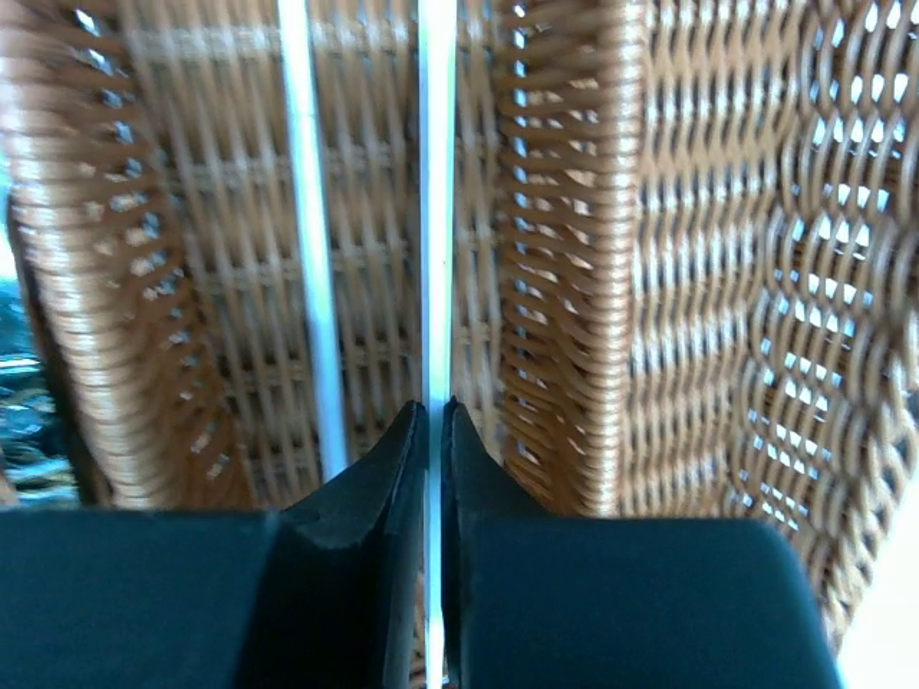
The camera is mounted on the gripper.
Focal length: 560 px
how far till the fingertips are even with the thin white chopstick at (437, 172)
A: 0.8 in
B: 0.5 in
C: 2.7 in
D: 1.5 in
D
How far left/right must the TCP travel to sit in line with the brown wicker tray at (575, 259)?
A: left: 1.2 in
B: right: 1.2 in
B
The brown wicker tray at (575, 259) — how far ahead of the fingertips along the approach axis?
0.3 in.
